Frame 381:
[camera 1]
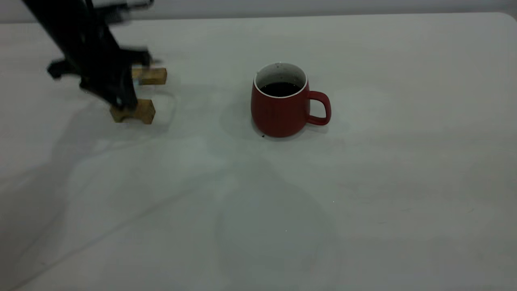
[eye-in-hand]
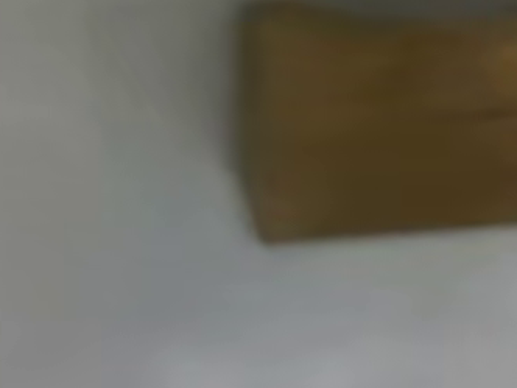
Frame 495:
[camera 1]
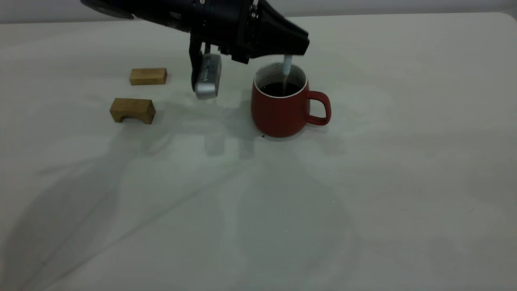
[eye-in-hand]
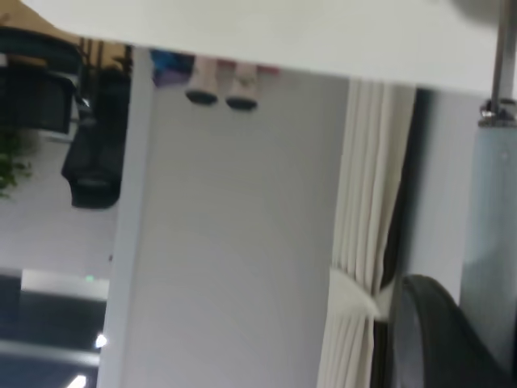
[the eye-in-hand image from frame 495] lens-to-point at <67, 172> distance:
119.0 inches
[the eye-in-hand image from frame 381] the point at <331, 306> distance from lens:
7.7 inches
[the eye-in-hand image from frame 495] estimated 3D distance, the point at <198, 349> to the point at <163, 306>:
5.8 inches
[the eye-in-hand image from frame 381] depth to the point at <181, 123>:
6.9 inches
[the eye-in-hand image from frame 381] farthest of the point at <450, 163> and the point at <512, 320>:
the point at <512, 320>
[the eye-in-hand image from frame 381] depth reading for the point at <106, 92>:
6.8 inches
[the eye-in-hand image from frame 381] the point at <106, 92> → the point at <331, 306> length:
2.5 inches
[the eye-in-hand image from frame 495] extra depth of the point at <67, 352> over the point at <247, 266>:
89.1 inches
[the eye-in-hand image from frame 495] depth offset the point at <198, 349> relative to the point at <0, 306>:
-92.3 inches
